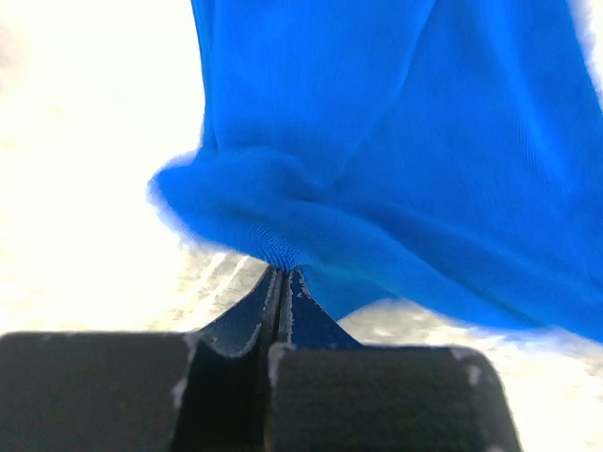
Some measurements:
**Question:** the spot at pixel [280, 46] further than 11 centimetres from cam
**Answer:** Yep.

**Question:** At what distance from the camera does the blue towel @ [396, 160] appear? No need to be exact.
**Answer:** 23 centimetres.

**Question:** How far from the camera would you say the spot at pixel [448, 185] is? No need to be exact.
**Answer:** 23 centimetres.

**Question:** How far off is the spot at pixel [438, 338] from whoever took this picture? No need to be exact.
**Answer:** 28 centimetres.

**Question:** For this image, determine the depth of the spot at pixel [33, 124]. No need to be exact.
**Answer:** 20 centimetres.

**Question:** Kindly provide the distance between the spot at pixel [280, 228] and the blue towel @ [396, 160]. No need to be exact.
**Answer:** 8 centimetres.

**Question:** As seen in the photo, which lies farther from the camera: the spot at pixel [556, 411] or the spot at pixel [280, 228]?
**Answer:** The spot at pixel [556, 411].

